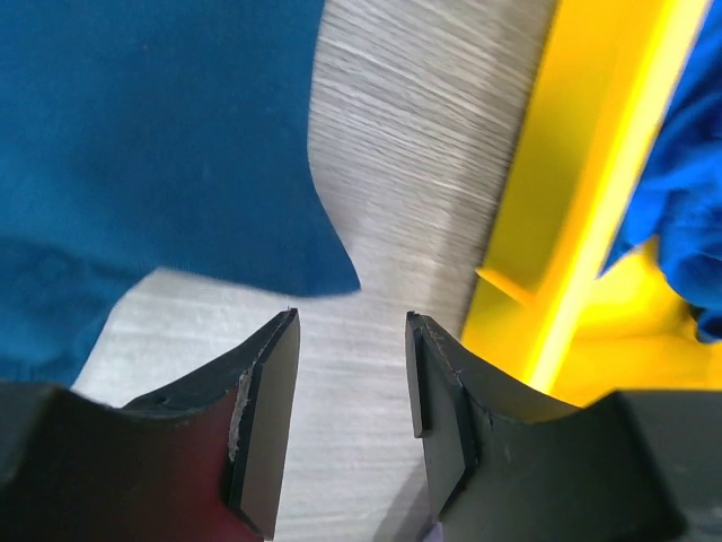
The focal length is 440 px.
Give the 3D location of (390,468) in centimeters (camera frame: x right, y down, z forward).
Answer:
(1.6, 11.4, 25.3)

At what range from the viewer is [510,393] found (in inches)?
3.15

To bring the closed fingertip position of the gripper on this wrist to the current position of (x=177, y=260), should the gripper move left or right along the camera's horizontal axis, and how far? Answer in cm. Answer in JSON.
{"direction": "left", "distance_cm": 5.1}

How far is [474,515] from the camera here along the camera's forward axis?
0.245 ft

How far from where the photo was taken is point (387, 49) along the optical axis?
158 mm

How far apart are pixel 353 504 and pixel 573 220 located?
7.82 inches

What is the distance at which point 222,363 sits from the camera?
97mm

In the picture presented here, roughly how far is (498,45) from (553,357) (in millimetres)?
123

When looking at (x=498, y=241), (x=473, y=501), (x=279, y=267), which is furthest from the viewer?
(x=498, y=241)

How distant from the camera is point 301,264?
170 mm

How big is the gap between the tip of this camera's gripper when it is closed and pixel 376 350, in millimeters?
68

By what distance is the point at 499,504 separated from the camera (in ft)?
0.208

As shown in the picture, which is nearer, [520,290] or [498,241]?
[520,290]

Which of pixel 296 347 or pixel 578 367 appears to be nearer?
pixel 296 347

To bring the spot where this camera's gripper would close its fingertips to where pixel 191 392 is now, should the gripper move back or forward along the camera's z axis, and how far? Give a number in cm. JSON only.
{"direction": "back", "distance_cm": 7.0}

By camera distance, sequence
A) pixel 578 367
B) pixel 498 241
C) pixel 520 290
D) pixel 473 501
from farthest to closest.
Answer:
pixel 578 367 → pixel 498 241 → pixel 520 290 → pixel 473 501

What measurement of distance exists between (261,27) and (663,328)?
0.308 meters

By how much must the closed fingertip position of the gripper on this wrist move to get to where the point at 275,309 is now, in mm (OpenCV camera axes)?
(-33, -2, 34)

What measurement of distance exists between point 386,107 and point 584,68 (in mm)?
73

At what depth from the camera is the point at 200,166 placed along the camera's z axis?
129mm

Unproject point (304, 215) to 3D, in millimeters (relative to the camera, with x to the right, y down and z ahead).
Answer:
(-22, -21, 164)

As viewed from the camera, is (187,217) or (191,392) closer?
(191,392)

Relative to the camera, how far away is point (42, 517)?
0.036 m

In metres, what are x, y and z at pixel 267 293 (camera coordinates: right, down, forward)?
(-0.038, 0.009, 0.178)

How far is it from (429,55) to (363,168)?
0.048 meters

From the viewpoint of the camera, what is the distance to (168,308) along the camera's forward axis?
16.6cm

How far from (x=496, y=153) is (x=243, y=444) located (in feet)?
0.534
